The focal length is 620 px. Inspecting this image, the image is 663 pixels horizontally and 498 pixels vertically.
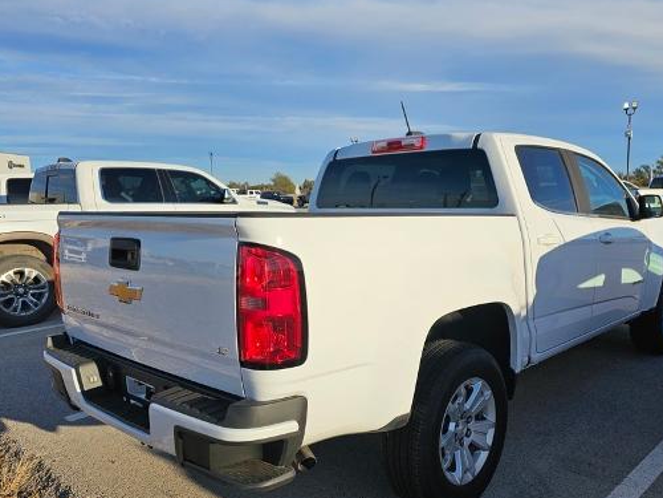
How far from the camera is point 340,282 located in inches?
93.9

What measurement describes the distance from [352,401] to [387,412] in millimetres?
220

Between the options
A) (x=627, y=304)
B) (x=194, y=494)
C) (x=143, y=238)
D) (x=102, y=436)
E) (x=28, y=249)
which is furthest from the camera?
(x=28, y=249)

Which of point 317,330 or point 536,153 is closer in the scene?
point 317,330

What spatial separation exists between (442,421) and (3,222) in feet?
20.7

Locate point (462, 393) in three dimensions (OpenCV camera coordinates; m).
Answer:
(0.65, 0.72, 3.04)

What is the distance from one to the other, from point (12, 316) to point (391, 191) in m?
5.24

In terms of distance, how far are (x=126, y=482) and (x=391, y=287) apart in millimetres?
1974

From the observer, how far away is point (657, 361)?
17.7 feet

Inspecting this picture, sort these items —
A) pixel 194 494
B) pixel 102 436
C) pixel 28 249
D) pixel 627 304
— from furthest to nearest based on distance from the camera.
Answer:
pixel 28 249 → pixel 627 304 → pixel 102 436 → pixel 194 494

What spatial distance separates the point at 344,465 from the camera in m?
3.59

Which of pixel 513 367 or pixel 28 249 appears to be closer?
pixel 513 367

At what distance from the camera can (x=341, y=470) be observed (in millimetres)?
3523

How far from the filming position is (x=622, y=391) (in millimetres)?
4657

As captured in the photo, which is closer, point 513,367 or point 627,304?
point 513,367

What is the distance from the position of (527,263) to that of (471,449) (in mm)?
1084

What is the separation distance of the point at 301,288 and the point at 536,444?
2292mm

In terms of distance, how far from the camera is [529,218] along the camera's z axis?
3631 millimetres

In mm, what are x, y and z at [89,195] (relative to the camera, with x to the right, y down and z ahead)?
(-3117, -681, 8129)

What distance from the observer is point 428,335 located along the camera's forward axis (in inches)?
121

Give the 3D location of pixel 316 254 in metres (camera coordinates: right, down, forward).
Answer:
(-0.06, 0.02, 2.33)

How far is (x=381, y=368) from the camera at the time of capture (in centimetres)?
256

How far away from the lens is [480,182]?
3.84m
